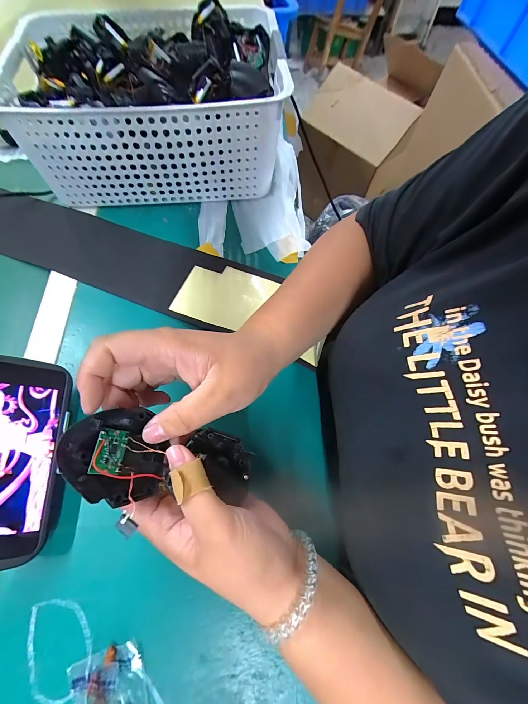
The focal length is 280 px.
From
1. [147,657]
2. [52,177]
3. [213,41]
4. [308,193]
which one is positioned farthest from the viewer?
[308,193]

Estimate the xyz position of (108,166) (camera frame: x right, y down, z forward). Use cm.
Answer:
(-20.2, -23.5, 36.9)

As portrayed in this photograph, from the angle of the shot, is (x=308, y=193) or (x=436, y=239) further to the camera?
(x=308, y=193)

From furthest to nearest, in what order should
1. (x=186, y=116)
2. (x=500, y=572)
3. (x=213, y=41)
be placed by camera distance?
(x=213, y=41) → (x=186, y=116) → (x=500, y=572)

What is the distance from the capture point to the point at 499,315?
0.163 metres

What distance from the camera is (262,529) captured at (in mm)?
159

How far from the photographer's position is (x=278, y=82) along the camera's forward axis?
37.5 cm

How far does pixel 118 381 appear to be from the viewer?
174 mm

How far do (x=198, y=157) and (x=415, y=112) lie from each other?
1392mm

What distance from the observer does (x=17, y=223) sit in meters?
0.407

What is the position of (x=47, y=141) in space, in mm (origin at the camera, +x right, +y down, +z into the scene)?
(-259, -246, 339)

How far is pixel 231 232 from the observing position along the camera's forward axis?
41.7cm

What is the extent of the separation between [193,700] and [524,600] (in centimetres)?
24.3

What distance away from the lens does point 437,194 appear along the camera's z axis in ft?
0.735

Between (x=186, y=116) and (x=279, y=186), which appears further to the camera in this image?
(x=279, y=186)

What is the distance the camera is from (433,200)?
22.7cm

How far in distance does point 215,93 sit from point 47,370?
395 millimetres

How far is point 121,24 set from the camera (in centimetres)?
43.7

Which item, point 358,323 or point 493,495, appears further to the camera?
point 358,323

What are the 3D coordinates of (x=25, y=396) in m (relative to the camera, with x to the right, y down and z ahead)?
(-0.226, 0.044, 0.249)

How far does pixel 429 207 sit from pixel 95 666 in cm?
43.4

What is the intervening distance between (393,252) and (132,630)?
392 mm

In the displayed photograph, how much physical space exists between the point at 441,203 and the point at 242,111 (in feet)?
0.830
